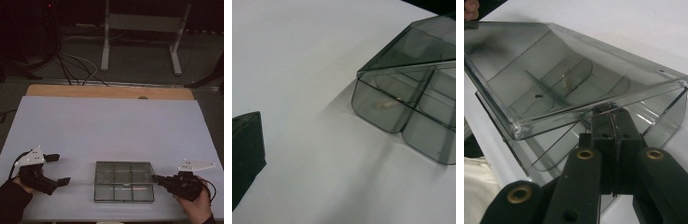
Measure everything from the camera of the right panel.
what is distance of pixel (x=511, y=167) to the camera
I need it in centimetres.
21.0 cm

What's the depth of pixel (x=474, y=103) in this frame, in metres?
0.302 m

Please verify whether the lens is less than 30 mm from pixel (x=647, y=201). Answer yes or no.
no

